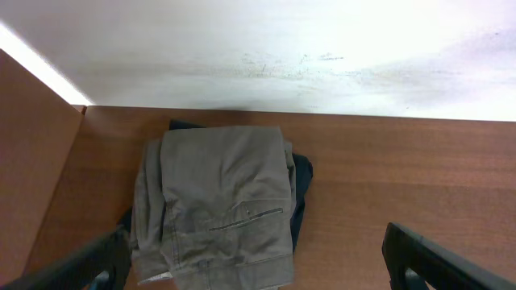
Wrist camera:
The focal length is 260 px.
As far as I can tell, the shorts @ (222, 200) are 419 mm from the camera.
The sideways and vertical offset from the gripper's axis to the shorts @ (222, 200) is 59 mm left and 192 mm down.
